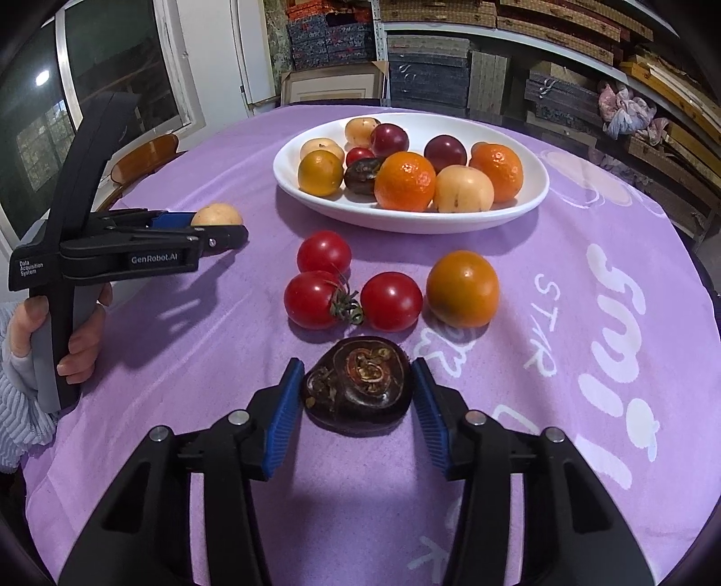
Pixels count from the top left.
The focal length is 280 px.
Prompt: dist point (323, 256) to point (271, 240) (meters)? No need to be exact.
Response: 0.07 meters

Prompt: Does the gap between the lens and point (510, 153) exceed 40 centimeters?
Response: nope

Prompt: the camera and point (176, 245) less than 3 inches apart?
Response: nope

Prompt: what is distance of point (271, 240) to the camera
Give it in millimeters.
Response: 204 millimeters

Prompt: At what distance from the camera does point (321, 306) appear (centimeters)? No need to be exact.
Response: 13 centimeters

